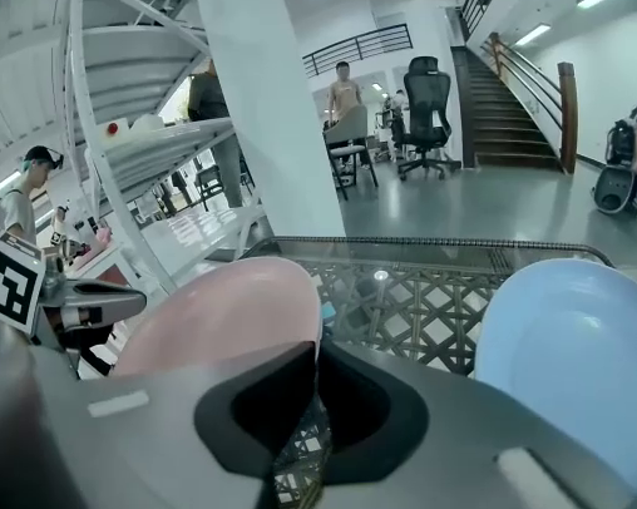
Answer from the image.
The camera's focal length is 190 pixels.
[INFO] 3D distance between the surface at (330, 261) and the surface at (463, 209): 124 cm
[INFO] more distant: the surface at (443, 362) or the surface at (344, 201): the surface at (344, 201)
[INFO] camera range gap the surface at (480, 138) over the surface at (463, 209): 71 cm
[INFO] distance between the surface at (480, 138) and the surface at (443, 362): 304 cm
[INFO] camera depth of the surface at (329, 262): 30 cm
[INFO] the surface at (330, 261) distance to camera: 30 cm
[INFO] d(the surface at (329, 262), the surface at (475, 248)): 22 cm
